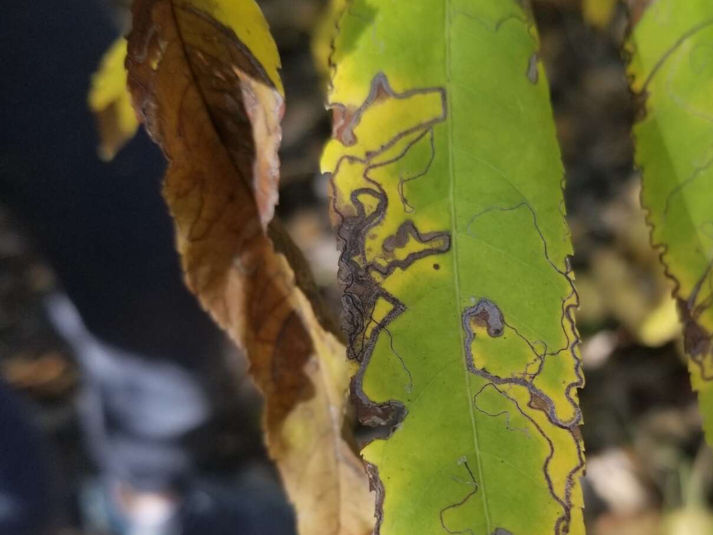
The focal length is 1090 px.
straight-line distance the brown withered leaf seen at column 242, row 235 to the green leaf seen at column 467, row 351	0.028 m
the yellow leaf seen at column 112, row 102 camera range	0.147 m
